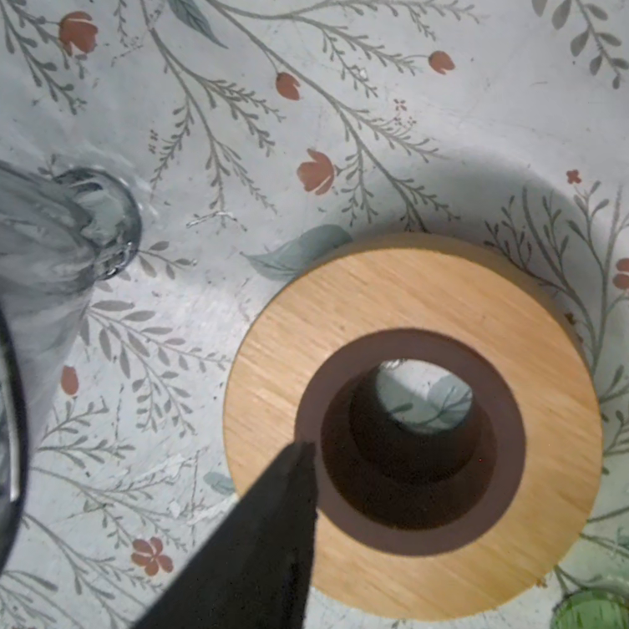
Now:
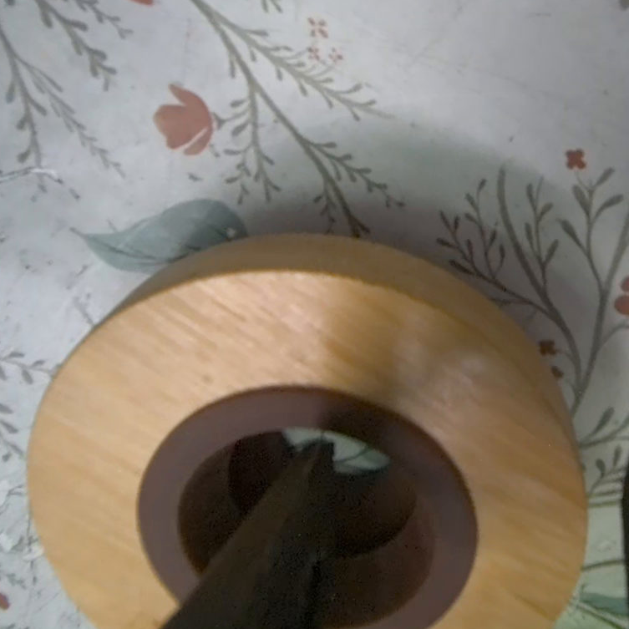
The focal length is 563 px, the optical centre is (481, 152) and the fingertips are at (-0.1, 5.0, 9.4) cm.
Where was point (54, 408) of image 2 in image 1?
[245, 356]
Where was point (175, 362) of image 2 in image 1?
[321, 316]
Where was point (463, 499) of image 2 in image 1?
[514, 412]
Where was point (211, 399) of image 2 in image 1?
[344, 342]
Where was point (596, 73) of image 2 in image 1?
[580, 117]
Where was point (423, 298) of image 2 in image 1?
[480, 263]
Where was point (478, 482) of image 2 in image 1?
[524, 397]
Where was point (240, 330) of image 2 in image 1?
[362, 290]
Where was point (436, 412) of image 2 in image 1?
[492, 344]
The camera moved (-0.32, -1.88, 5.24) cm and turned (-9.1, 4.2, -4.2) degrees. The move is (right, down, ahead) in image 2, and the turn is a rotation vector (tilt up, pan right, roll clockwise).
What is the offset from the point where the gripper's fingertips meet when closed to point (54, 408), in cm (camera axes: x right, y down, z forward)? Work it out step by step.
In image 1: (245, 356)
Lens distortion: small
With the camera's turn undone = (245, 356) rotated by (9.1, -4.2, 4.2) degrees = (195, 246)
Shift in y = 246 - 408 = -162 px
Pixels from centre = 246 - 152 = 94 px
Depth = (focal length · move down - pixels from centre · move ahead) / shift = (563 · (-1.88) - 94 · 5.24) / (-162) = (-1058.44 - 492.56) / (-162) = -1551 / (-162) = 9.6 cm
Right of the camera ≈ -7.2 cm
Down from the camera ≈ 4.1 cm
From the fingertips = (right, down, depth) - fingertips = (-7.2, 4.1, 9.6) - (-0.1, 5.0, 9.4) = (-7.1, -0.9, 0.2) cm
Between the fingers? no
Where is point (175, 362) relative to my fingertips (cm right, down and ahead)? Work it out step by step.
In image 1: (321, 316)
Lens distortion: small
With the camera's turn undone = (321, 316) rotated by (9.1, -4.2, 4.2) degrees = (273, 212)
Shift in y = 212 - 362 = -150 px
Pixels from centre = 212 - 152 = 60 px
Depth = (focal length · move down - pixels from centre · move ahead) / shift = (563 · (-1.88) - 60 · 5.24) / (-150) = (-1058.44 - 314.4) / (-150) = -1372.84 / (-150) = 9.2 cm
Right of the camera ≈ -5.0 cm
Down from the camera ≈ 3.2 cm
From the fingertips = (right, down, depth) - fingertips = (-5.0, 3.2, 9.2) - (-0.1, 5.0, 9.4) = (-4.9, -1.8, -0.2) cm
Between the fingers? maybe
